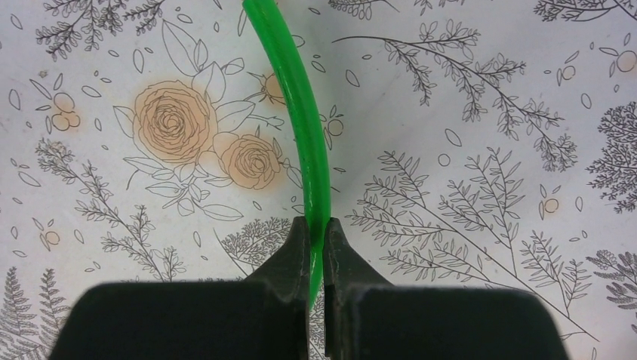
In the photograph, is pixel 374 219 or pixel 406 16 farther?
pixel 374 219

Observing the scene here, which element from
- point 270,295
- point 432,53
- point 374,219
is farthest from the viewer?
point 374,219

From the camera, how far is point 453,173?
16.0 centimetres

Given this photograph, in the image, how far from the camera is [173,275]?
0.176 metres

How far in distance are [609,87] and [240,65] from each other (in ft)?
0.559

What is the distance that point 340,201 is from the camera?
164 millimetres

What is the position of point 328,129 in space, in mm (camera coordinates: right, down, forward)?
(5, -24, 155)

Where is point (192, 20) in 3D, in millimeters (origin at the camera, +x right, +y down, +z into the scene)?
(-55, -70, 143)

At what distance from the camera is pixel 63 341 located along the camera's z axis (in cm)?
3.1

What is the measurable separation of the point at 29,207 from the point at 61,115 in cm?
5.4

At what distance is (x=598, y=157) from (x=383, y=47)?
11.9 cm

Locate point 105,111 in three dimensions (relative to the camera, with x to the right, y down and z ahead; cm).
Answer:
(-10.1, -3.2, 15.4)

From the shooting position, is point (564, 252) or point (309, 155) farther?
point (564, 252)

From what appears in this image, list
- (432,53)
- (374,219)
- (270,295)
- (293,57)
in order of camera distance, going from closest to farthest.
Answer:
1. (270,295)
2. (293,57)
3. (432,53)
4. (374,219)

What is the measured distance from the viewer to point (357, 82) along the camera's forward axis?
150 mm

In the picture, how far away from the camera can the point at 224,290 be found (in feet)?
0.112

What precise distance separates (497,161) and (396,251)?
0.067 metres

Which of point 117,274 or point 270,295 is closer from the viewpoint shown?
point 270,295

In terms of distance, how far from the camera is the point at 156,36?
14.5 centimetres

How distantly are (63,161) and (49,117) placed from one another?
22mm

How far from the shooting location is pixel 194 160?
0.524 ft

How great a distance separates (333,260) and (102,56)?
140 millimetres

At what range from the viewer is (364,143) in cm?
15.7
